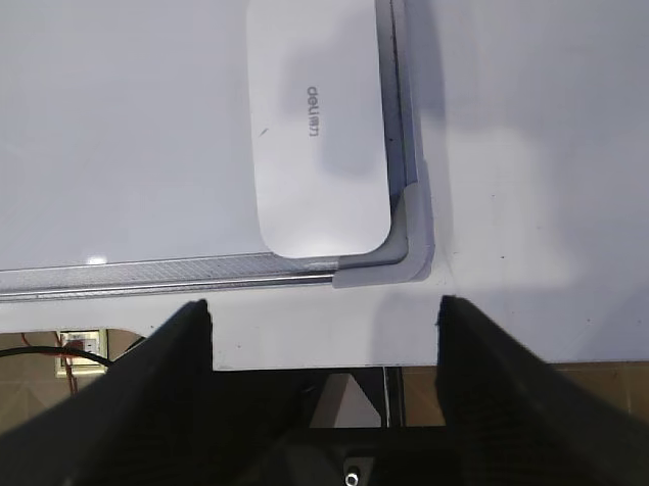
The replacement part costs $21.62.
**Question:** How far from the camera would you say the spot at (270, 84) is (cm)? No need to be exact. Return JSON.
**Answer:** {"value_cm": 23}

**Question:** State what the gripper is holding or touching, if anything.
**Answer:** Nothing

**Question:** Along the viewing direction, how far away is the spot at (223, 99) (cm)? No need to be exact. Return JSON.
**Answer:** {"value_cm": 27}

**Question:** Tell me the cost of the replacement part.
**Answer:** The replacement part costs $21.62.

**Question:** What's the distance from my viewpoint to the eraser seen at (318, 120) (cm)? No need to be exact. Return JSON.
**Answer:** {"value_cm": 23}

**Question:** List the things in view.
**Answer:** In view are a framed whiteboard, a white rounded rectangular object marked "deli", a white tabletop, a wall or floor socket with cables, and dark gripper fingers.

**Question:** How far away does the spot at (575, 129) sit from the point where this was shot (cm)? No need to be exact. Return JSON.
**Answer:** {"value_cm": 26}

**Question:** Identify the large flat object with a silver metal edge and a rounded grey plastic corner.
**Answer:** It looks like a framed whiteboard.

